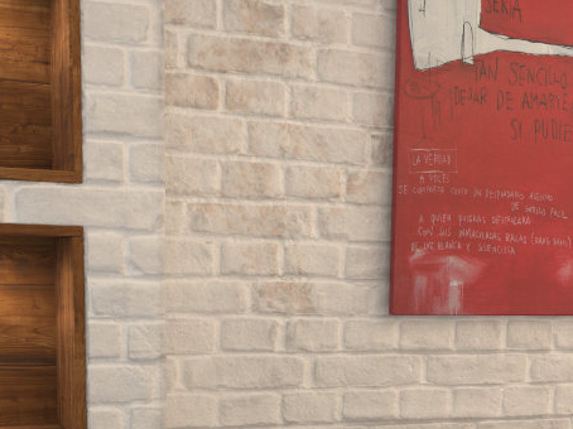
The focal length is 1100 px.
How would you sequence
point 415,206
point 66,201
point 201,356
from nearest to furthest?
point 66,201 → point 201,356 → point 415,206

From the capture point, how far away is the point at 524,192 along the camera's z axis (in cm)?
235

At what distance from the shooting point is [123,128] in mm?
1904

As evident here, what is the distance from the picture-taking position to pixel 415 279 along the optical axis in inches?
88.7

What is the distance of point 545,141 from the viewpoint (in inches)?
93.5

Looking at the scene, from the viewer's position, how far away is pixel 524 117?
7.73 ft

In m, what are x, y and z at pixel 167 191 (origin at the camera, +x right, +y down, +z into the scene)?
(-0.22, -0.04, 2.11)

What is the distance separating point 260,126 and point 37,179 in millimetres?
495

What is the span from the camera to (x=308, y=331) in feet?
7.21

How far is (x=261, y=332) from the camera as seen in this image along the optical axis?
2.16 meters

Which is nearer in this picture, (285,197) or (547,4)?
(285,197)

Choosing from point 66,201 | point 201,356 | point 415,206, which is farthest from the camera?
point 415,206

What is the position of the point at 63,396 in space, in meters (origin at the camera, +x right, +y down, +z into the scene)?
(-0.39, 0.32, 1.95)

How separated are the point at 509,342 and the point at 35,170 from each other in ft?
3.54

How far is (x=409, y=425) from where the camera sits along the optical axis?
7.46ft

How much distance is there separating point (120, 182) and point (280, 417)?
23.0 inches

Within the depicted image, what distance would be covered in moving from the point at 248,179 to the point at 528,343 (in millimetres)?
726

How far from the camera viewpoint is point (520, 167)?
7.71 ft

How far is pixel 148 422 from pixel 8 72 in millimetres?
646

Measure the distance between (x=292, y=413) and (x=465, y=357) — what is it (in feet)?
1.35

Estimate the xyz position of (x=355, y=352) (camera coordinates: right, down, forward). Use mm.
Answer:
(140, 279, 2234)

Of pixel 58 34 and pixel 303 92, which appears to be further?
pixel 303 92
